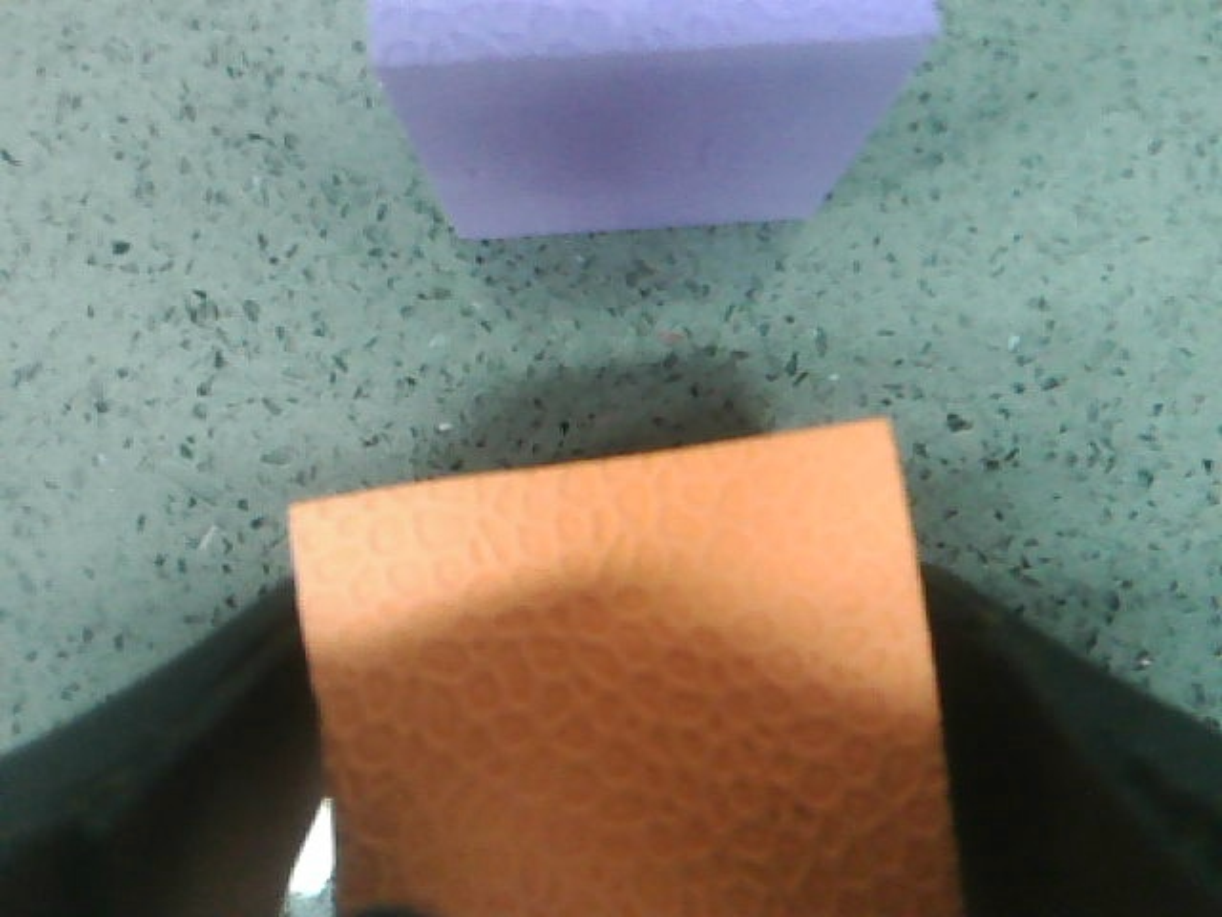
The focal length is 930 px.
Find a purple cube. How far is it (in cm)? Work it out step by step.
Position in the image: (558, 115)
Edge pixels: (401, 118), (877, 118)
Size in pixels = 877 − 401 = 476 px
Real size ≈ 5.8 cm
Distance = focal length × real size ÷ size in pixels = 930 × 5.8 ÷ 476 = 11.3 cm
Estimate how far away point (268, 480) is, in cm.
15.2
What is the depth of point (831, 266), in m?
0.157
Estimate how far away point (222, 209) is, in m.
0.158
